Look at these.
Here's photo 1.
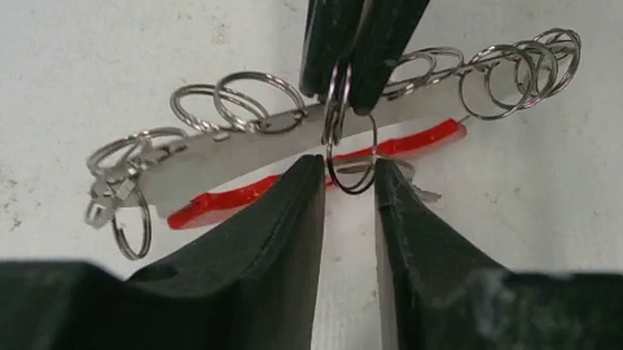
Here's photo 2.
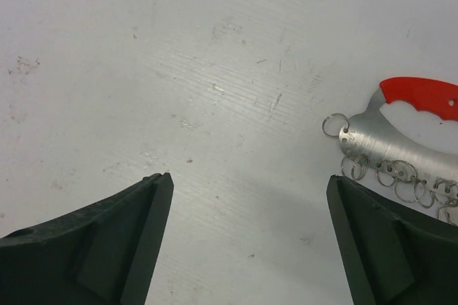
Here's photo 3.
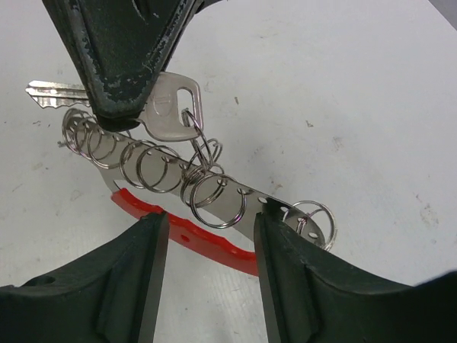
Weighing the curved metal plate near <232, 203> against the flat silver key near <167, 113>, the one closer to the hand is the curved metal plate.
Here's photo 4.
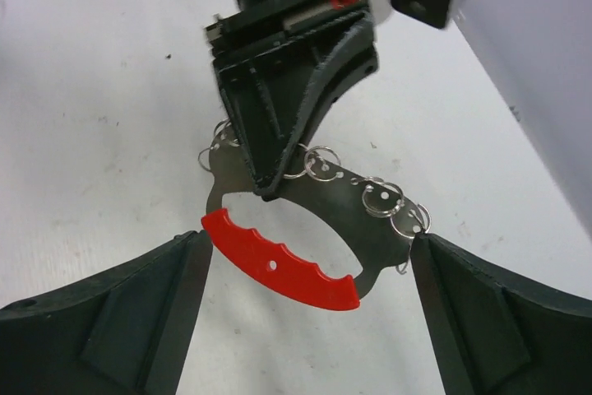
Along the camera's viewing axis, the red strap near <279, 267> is 22.4 centimeters out.
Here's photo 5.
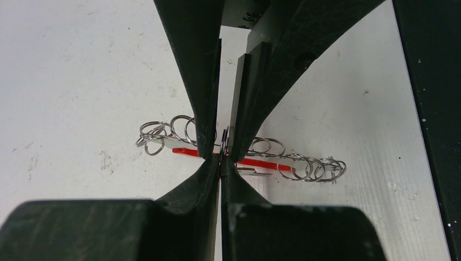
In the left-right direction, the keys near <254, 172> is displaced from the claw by 3.1 centimeters right.
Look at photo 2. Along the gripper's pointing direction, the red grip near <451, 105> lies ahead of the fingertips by 10.0 centimeters.
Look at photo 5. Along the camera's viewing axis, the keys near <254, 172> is 24.2 centimeters out.
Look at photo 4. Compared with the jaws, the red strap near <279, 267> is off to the left.
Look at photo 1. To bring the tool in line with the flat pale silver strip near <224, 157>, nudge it left.
